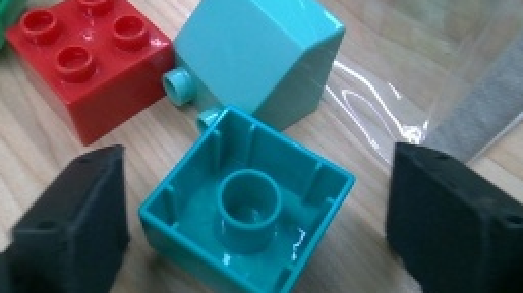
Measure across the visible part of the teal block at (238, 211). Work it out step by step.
Physical span ≈ 3.6 cm
Endpoints: (198, 278), (284, 135)
Span in the image = √((284 − 198)² + (278 − 135)²) = 167 px
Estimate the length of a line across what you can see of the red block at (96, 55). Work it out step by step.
Physical span ≈ 3.6 cm
Endpoints: (61, 2), (135, 113)
Span in the image = √((135 − 61)² + (113 − 2)²) = 133 px
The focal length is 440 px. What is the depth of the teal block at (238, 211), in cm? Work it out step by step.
Distance = focal length × physical span / span in the image = 440 × 3.6 / 167 = 9.5 cm
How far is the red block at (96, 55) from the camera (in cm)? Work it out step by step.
Distance = focal length × physical span / span in the image = 440 × 3.6 / 133 = 11.9 cm
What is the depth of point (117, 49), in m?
0.112
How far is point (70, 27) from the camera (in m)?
0.115
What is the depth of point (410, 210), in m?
0.082
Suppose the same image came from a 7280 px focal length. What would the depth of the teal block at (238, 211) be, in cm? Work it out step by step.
Distance = focal length × physical span / span in the image = 7280 × 3.6 / 167 = 156.9 cm
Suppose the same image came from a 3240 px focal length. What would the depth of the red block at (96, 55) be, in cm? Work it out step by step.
Distance = focal length × physical span / span in the image = 3240 × 3.6 / 133 = 87.7 cm
